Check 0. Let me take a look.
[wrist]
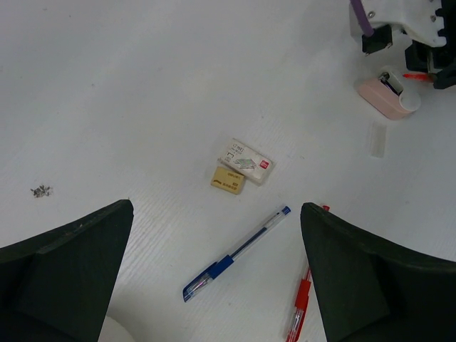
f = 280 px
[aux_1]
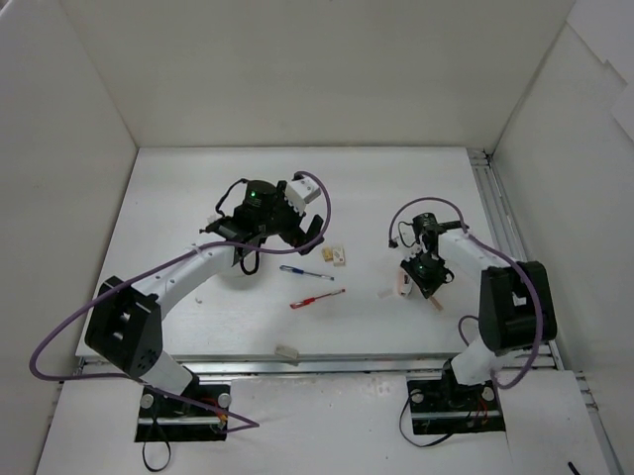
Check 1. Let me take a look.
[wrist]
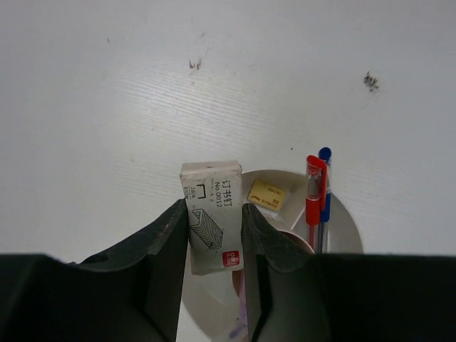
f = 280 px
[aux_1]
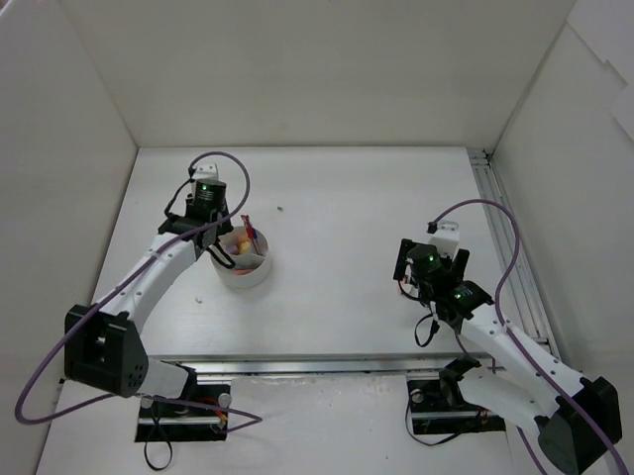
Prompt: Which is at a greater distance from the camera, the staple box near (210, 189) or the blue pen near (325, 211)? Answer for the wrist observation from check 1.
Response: It would be the blue pen.

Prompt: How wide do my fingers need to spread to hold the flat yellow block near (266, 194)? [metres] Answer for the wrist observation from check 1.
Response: Approximately 0.023 metres.

